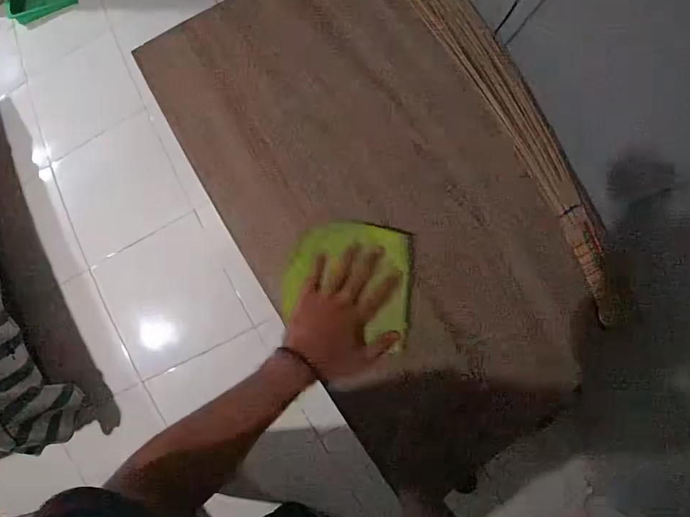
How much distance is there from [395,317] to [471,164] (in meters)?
0.237

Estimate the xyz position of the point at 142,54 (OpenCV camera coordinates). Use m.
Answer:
(-0.303, -0.305, 0.568)

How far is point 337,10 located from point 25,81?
1443 mm

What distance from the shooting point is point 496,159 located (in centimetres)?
60.1

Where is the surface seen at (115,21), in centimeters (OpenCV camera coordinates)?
(-87.2, -90.4, 135.8)

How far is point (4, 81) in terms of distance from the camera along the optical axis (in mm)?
1293

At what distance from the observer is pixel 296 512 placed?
1261 millimetres

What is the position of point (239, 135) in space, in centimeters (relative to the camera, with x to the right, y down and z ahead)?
(-14.2, -16.7, 57.3)

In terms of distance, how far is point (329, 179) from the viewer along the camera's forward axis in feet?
1.917

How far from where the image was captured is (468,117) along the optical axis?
0.607 meters

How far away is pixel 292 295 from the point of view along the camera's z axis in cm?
55.5

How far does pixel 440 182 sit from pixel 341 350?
26.1 centimetres

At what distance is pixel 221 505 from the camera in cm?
116.8

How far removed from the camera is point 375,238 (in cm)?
58.0

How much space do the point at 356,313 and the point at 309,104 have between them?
29.0 cm

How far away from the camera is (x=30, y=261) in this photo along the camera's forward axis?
1200mm
